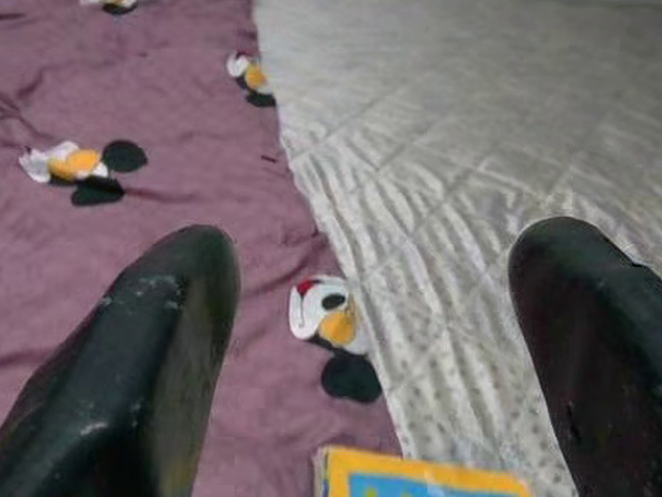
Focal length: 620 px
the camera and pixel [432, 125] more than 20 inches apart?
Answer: yes
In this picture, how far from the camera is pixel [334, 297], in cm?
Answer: 55.4 centimetres
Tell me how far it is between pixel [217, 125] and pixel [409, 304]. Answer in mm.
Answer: 333 millimetres
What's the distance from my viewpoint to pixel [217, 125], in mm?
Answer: 746 millimetres
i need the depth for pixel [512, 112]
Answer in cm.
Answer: 94.0 centimetres
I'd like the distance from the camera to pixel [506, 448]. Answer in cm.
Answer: 49.0 centimetres
